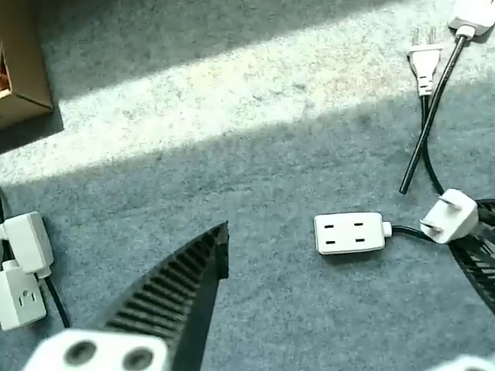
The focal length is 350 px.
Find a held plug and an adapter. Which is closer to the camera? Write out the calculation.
Held plug: pixel (447, 218), depth ~ 14.9 cm
Adapter: pixel (19, 271), depth ~ 29.6 cm
Compare the depths: 14.9 < 29.6
Answer: held plug
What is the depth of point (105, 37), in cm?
31.4
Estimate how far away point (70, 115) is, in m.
0.317
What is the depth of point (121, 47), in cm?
31.2
